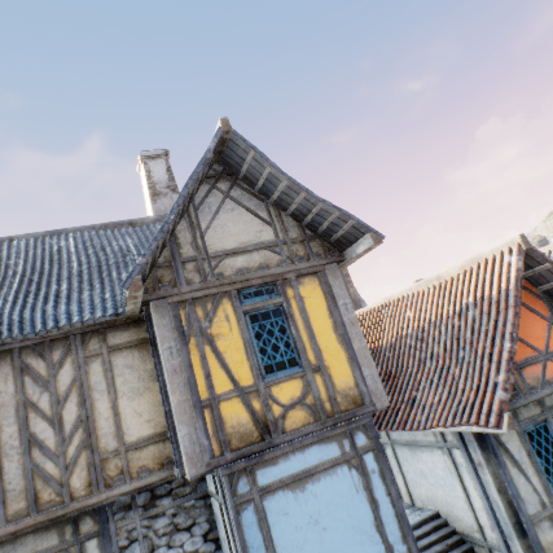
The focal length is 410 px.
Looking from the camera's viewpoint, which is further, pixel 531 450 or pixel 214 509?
pixel 531 450

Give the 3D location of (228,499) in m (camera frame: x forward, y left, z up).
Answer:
(6.88, 0.80, -3.54)

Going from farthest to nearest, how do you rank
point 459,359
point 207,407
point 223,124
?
point 459,359 → point 223,124 → point 207,407

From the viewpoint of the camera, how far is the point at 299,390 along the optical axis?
7.99m

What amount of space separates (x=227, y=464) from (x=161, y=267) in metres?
3.61

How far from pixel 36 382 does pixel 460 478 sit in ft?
27.7

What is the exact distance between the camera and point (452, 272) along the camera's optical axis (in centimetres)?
1067

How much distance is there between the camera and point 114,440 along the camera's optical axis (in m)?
7.40

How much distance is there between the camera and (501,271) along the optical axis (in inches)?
360

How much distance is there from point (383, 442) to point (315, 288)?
16.4 feet

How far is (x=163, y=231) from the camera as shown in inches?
267

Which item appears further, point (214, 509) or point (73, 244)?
point (73, 244)

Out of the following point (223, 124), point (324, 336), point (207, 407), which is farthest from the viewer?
point (324, 336)

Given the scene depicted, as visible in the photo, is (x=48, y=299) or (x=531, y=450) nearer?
(x=48, y=299)

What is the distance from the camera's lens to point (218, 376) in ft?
24.7

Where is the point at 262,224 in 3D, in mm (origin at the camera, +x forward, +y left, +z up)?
(8803, 335, 1121)

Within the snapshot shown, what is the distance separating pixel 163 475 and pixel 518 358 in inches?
285

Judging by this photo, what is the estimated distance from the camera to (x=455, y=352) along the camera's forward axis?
9478mm

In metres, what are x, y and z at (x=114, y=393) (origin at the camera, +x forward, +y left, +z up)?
(7.60, 3.02, -2.15)

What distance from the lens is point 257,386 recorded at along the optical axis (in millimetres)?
7690

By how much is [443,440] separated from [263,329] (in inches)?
178

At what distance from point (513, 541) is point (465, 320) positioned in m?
4.02

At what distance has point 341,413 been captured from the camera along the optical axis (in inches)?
318
